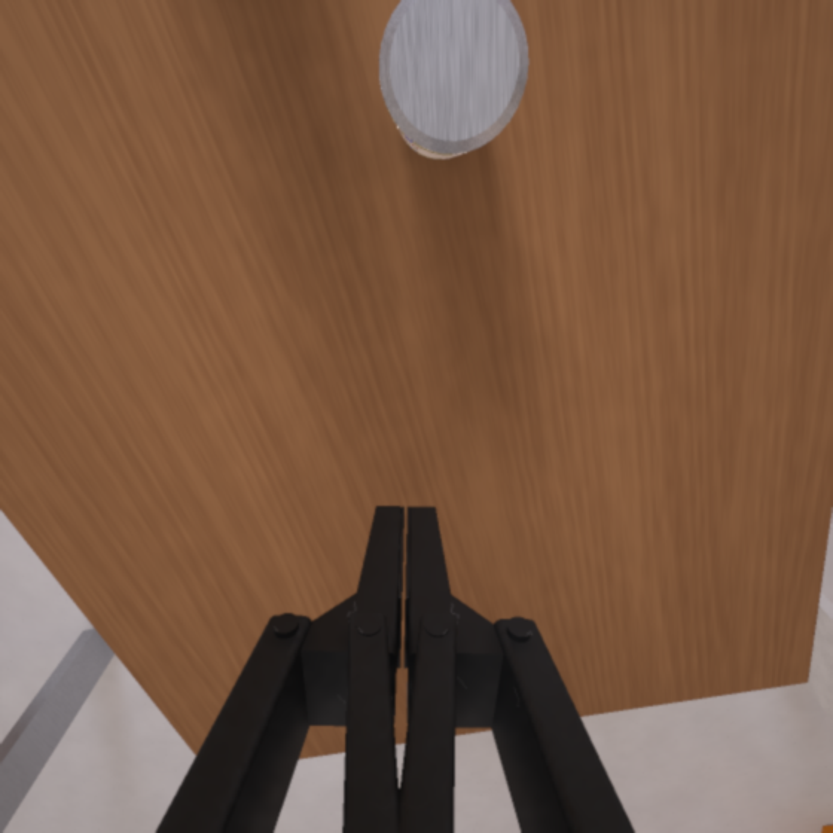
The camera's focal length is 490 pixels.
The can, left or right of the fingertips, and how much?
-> 0.6 inches right
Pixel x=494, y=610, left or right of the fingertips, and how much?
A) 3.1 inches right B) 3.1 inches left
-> A
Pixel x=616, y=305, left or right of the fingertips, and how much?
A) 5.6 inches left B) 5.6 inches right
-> B
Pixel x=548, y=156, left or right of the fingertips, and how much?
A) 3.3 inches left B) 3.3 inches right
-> B
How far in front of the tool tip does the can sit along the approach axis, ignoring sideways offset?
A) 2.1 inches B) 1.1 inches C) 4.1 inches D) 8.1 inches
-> C
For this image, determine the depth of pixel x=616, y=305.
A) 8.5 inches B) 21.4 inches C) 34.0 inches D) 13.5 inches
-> D
